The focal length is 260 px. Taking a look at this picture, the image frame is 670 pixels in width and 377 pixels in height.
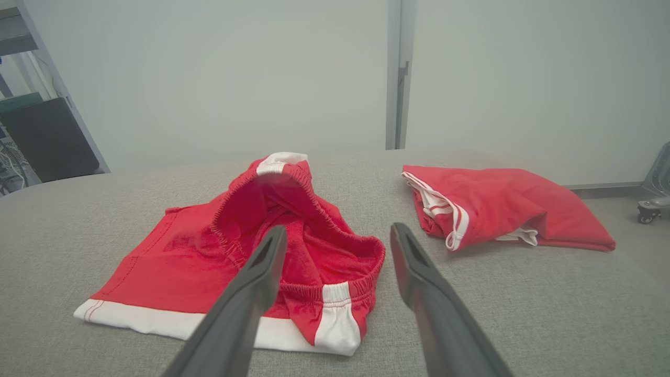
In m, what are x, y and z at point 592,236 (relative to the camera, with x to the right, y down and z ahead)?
(0.270, 0.027, 0.260)

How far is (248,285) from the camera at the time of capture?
7.7 centimetres

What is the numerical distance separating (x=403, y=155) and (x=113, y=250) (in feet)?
1.527

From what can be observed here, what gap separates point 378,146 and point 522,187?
1.937ft

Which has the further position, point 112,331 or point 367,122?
point 367,122

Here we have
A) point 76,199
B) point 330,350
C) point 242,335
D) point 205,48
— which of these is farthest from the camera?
point 205,48

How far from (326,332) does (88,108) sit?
1048mm

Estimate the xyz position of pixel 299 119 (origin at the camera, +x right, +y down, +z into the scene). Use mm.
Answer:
(-108, -282, 799)

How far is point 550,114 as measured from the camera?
78.4 cm

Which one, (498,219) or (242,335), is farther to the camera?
(498,219)

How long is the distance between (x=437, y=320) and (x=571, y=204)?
1.064 feet

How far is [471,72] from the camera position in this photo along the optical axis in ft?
2.376

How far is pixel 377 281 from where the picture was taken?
243 millimetres

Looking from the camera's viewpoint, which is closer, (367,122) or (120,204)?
(120,204)

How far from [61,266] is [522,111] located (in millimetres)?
1085

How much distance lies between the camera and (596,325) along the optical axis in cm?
20.0

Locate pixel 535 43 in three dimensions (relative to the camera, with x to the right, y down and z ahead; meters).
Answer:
(0.554, -0.459, 0.681)

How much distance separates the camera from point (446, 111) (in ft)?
2.571

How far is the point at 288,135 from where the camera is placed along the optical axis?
82.5cm

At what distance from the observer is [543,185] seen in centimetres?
29.6

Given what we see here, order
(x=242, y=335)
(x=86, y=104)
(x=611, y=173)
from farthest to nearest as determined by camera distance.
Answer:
(x=611, y=173), (x=86, y=104), (x=242, y=335)

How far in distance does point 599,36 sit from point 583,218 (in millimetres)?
782

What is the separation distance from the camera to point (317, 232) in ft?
0.824
